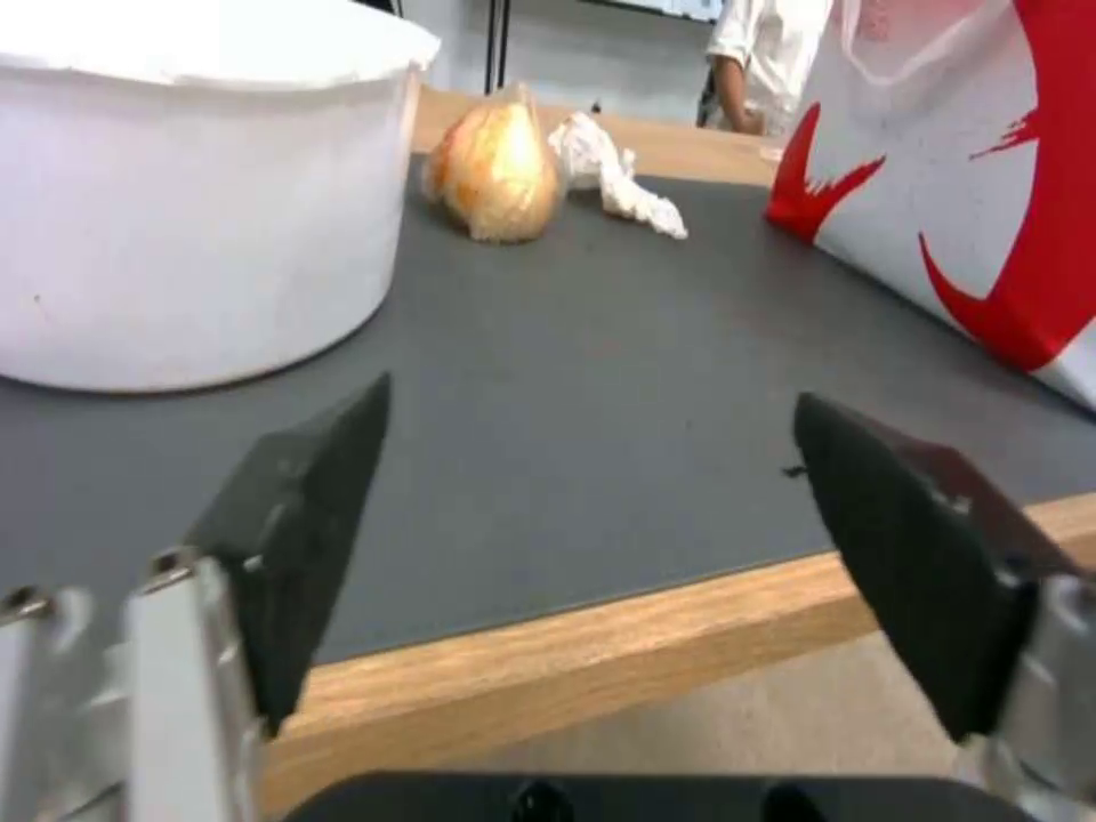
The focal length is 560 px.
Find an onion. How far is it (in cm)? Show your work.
Position in the image: (489, 169)
Edge pixels: (441, 200), (550, 151)
Apparent size = √((550 − 441)² + (200 − 151)²) = 120 px
True size ≈ 7.4 cm
Distance = focal length × true size ÷ apparent size = 560 × 7.4 ÷ 120 = 34.5 cm
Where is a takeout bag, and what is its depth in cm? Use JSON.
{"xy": [937, 167], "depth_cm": 35.0}
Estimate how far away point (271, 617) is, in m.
0.077
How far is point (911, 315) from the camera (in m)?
0.392
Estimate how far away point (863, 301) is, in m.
0.396
